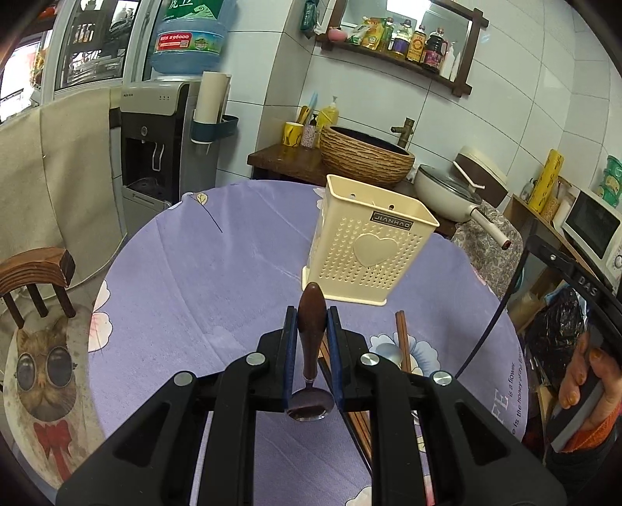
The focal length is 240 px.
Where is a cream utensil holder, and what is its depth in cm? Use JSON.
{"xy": [370, 234], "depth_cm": 26.8}
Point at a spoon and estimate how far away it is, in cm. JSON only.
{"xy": [310, 404], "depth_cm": 12.4}
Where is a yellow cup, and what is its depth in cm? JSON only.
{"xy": [292, 130], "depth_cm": 96.4}
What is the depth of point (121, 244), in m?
0.834
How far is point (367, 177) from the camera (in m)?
0.783
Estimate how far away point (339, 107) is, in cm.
101.5
